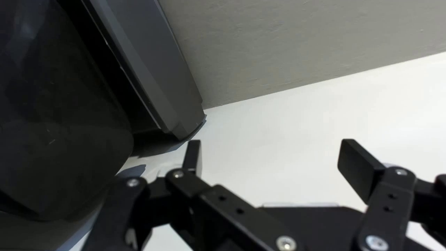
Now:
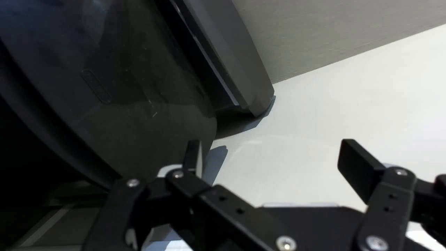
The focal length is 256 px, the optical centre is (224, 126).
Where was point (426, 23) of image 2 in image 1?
[334, 73]
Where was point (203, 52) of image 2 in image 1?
[128, 81]
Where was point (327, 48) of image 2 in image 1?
[257, 83]
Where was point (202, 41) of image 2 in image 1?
[127, 71]
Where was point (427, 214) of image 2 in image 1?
on the gripper
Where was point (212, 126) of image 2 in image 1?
[125, 149]
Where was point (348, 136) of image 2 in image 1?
[230, 171]
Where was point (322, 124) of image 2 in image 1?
[220, 156]
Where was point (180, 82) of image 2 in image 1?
[90, 111]
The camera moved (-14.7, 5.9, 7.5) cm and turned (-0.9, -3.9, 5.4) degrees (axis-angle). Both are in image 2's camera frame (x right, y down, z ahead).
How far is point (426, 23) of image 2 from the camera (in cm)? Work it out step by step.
In image 1: (334, 73)
Lens distortion: small
With the camera's turn undone = (334, 73) rotated by (0.9, 3.9, -5.4) degrees = (350, 56)
Parallax in x = 350 - 426 = -76 px
Pixels from centre = 350 - 224 = 126 px
Depth = (focal length · move right - pixels from centre · move ahead) / parallax = (256 · (-14.7) - 126 · 7.5) / (-76) = (-3763.2 - 945) / (-76) = -4708.2 / (-76) = 61.9 cm
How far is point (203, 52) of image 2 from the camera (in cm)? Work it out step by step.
In image 1: (128, 81)
Lens distortion: small
With the camera's turn undone = (128, 81) rotated by (0.9, 3.9, -5.4) degrees = (143, 86)
Parallax in x = 143 - 203 = -60 px
Pixels from centre = 143 - 224 = -81 px
Depth = (focal length · move right - pixels from centre · move ahead) / parallax = (256 · (-14.7) - (-81) · 7.5) / (-60) = (-3763.2 - (-607.5)) / (-60) = -3155.7 / (-60) = 52.6 cm
